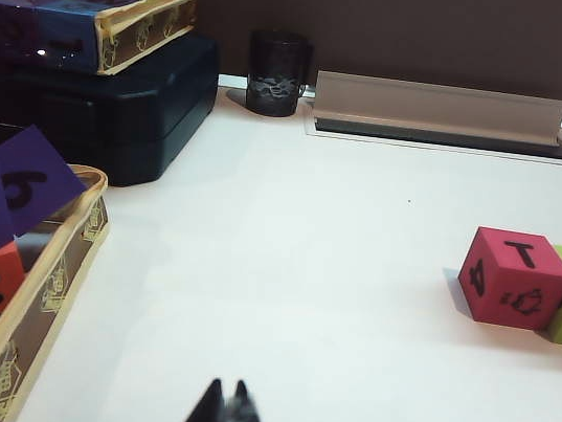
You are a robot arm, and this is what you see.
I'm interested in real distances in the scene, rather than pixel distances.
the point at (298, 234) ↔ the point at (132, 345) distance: 176 millimeters.
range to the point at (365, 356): 303 millimeters.
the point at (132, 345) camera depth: 287 millimeters.
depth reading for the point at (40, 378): 260 millimeters.
